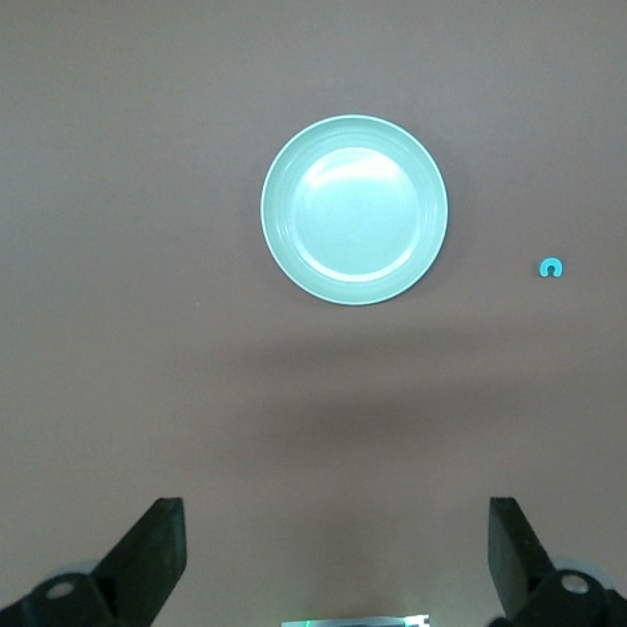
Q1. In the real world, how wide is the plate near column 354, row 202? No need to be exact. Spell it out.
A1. One hundred ninety-six millimetres

